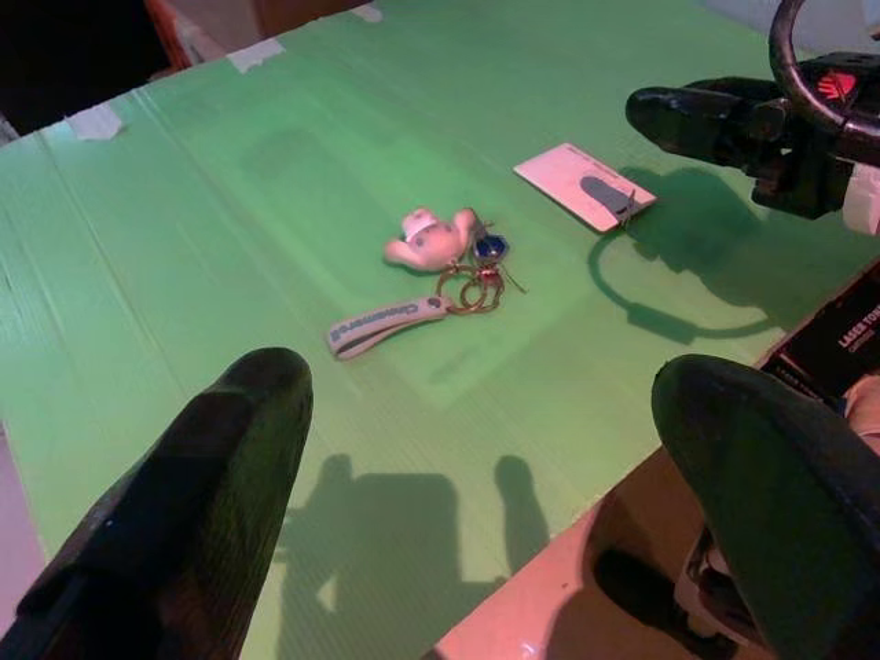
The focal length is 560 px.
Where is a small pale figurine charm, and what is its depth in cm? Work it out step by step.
Position in the image: (432, 246)
Edges: (429, 271), (431, 212)
Size in the image = sqrt((431 - 429)^2 + (271 - 212)^2) = 59 px
Real size: about 3.4 cm
Depth = focal length * real size / size in the image = 560 * 3.4 / 59 = 32.3 cm
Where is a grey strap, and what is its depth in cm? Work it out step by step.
Position in the image: (359, 333)
Edges: (330, 347), (444, 296)
Size in the image = sqrt((444 - 330)^2 + (347 - 296)^2) = 125 px
Real size: about 6.6 cm
Depth = focal length * real size / size in the image = 560 * 6.6 / 125 = 29.6 cm
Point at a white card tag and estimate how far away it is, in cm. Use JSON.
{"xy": [602, 198], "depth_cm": 35.5}
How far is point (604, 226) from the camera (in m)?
0.340
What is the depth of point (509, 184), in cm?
36.8
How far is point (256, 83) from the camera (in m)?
0.450
